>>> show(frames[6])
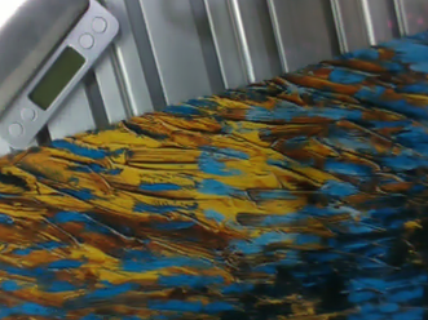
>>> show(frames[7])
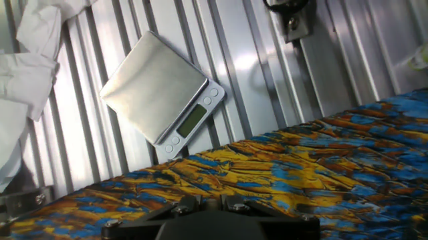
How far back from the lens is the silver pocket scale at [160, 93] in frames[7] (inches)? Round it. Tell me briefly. Roughly 14 in from the viewpoint.
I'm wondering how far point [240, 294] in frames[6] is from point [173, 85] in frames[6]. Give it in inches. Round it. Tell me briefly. About 6 in.
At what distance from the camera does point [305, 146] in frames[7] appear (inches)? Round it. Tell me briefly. Estimated at 13 in.
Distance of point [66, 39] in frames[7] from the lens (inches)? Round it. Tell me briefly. Looks like 16 in.
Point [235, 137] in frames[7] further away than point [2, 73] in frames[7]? Nope.
